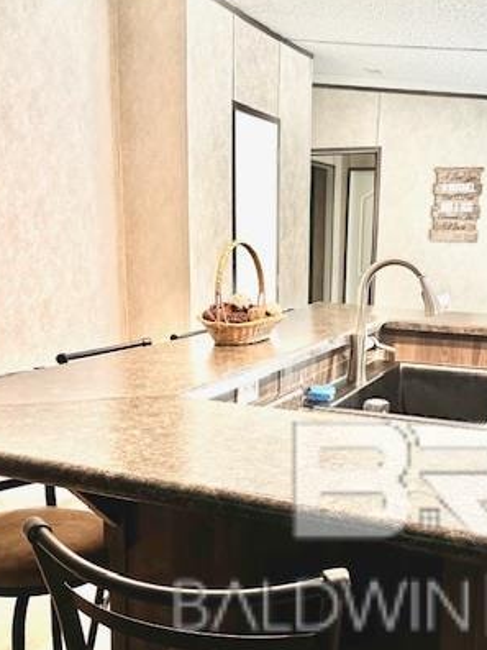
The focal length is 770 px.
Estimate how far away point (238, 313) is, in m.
2.418
